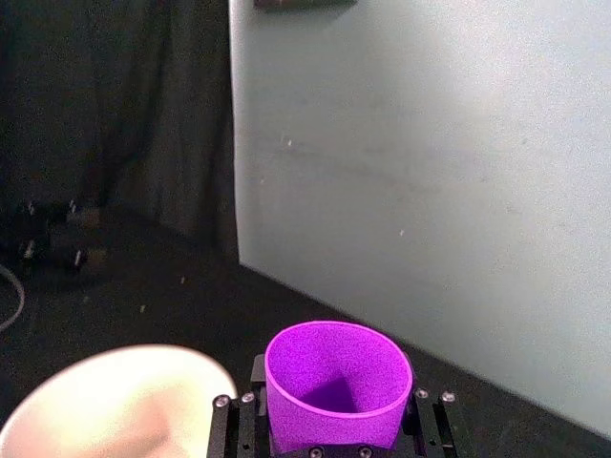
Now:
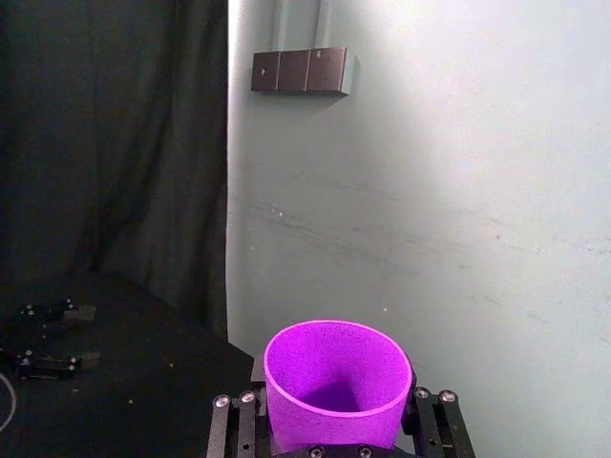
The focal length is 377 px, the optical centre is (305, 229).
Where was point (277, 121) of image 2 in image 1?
[283, 41]
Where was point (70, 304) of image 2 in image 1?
[72, 206]
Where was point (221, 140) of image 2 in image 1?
[225, 65]
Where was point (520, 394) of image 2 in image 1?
[545, 308]
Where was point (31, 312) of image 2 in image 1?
[31, 208]
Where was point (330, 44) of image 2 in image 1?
out of view
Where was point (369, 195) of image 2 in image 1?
[384, 111]
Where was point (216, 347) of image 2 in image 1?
[227, 265]
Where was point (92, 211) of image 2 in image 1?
[94, 141]
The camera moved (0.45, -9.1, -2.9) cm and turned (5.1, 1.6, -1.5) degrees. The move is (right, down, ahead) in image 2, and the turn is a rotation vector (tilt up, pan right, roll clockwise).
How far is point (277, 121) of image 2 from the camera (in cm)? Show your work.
In image 1: (283, 41)
Lens distortion: small
With the camera's turn undone = (283, 41) rotated by (-5.1, -1.6, 1.5) degrees = (278, 80)
Disparity in y = 80 - 121 = -41 px
Pixels from centre = 80 - 229 = -149 px
Depth = (focal length * move down - pixels from centre * move ahead) / disparity = (377 * (-9.1) - (-149) * (-2.9)) / (-41) = (-3430.7 - 432.1) / (-41) = -3862.8 / (-41) = 94.2 cm
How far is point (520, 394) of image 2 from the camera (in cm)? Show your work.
In image 1: (545, 308)
Lens distortion: small
With the camera's turn undone = (545, 308) rotated by (-5.1, -1.6, 1.5) degrees = (533, 348)
Disparity in y = 348 - 394 = -46 px
Pixels from centre = 348 - 229 = 119 px
Depth = (focal length * move down - pixels from centre * move ahead) / disparity = (377 * (-9.1) - 119 * (-2.9)) / (-46) = (-3430.7 - (-345.1)) / (-46) = -3085.6 / (-46) = 67.1 cm
